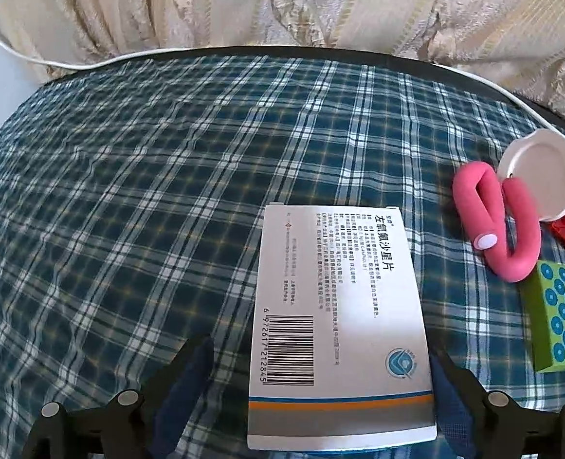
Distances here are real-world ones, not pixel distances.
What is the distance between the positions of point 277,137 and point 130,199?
0.105 metres

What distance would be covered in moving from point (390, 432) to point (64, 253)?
0.640ft

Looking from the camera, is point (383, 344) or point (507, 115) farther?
point (507, 115)

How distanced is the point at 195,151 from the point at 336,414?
0.585 feet

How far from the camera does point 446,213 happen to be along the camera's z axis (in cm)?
15.5

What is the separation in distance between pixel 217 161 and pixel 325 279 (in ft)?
0.384

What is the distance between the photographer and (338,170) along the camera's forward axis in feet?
0.583

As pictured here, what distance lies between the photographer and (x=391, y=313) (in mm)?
98

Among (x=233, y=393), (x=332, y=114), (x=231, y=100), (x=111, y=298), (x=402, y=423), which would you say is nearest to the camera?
(x=402, y=423)

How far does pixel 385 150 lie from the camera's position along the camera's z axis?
18.8 centimetres

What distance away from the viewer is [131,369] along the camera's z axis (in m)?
0.112

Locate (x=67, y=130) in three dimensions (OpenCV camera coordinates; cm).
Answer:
(-22.5, -10.7, 24.2)

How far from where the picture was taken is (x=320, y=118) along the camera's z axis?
0.212 metres

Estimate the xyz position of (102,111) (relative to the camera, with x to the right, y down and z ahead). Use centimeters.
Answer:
(-19.0, -12.5, 25.6)

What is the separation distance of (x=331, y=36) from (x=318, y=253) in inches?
11.80

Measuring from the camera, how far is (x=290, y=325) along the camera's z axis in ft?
0.322

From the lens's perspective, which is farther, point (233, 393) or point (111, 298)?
point (111, 298)

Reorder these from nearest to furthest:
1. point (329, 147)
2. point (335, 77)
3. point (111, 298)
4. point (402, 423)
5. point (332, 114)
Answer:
point (402, 423), point (111, 298), point (329, 147), point (332, 114), point (335, 77)

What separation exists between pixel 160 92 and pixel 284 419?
0.955 feet

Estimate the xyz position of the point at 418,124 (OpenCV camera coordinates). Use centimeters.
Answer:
(10.3, -8.4, 20.7)

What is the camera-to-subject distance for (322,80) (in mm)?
253

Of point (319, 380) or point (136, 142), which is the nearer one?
point (319, 380)

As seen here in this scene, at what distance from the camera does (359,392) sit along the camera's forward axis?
0.082 metres
